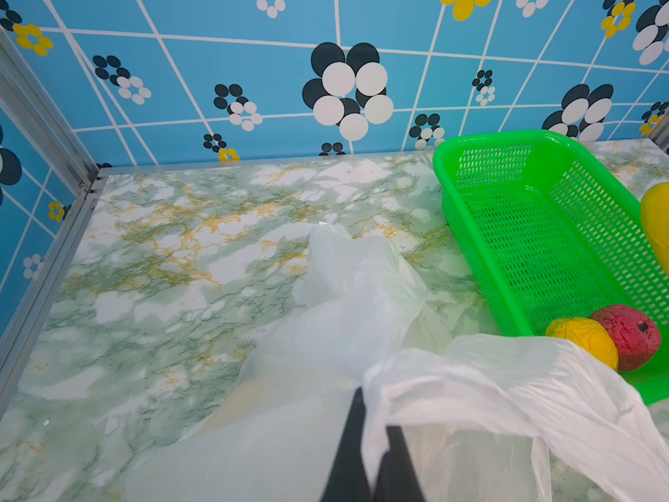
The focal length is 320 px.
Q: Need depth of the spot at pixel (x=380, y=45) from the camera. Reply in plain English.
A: Its depth is about 48.1 cm.
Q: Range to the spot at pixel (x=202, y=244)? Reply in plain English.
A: Estimated at 49.5 cm.
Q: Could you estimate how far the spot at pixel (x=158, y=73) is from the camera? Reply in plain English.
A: 49.3 cm, roughly.
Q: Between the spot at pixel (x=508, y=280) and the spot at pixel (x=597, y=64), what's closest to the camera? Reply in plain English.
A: Pretty sure it's the spot at pixel (x=508, y=280).
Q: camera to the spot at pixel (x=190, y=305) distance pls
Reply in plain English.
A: Roughly 44.4 cm from the viewpoint.
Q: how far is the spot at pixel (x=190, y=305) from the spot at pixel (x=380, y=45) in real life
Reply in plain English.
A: That's roughly 45.1 cm.
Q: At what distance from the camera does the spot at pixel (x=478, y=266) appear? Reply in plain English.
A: Approximately 40.1 cm.
